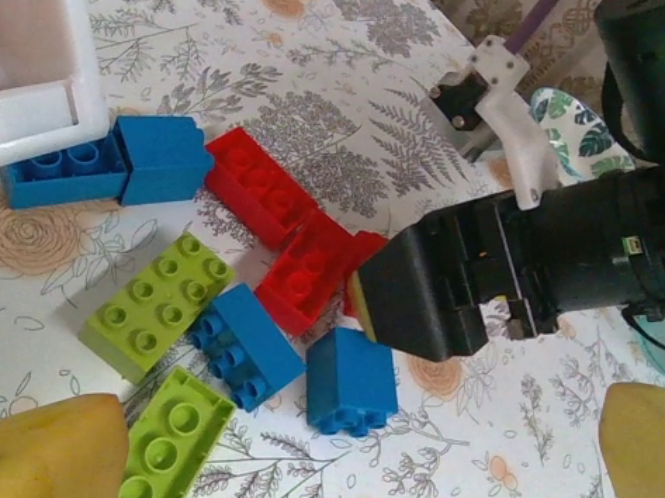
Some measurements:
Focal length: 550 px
> Which way does the blue brick at [352, 387] slide in the picture if it's pulled toward the green brick at [148, 314], right or left?
left
> After turning this image a quarter turn counterclockwise, is the blue brick at [352, 387] below or above the green brick at [148, 314]?
above
